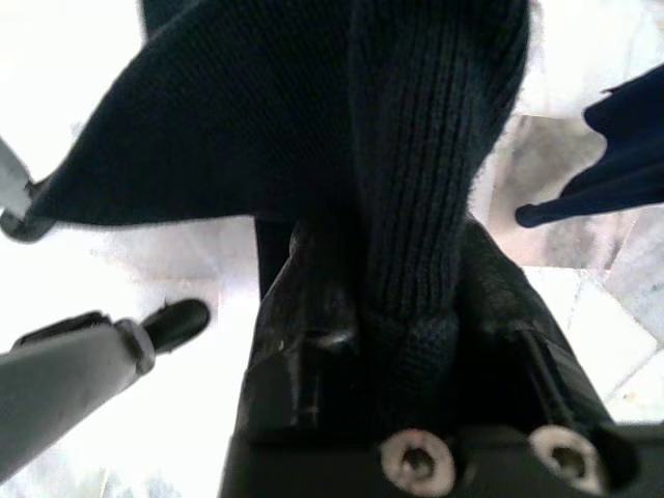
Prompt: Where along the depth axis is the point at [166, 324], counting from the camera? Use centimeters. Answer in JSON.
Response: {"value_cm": 62.6}

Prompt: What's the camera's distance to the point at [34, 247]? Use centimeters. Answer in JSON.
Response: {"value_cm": 65.9}

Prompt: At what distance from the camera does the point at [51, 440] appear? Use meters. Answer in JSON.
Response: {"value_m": 0.267}

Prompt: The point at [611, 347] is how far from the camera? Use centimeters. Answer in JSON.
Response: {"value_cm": 83.6}

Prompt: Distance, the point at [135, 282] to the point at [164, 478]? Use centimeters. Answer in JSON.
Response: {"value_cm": 33.5}

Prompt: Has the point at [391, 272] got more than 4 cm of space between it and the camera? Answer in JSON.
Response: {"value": true}

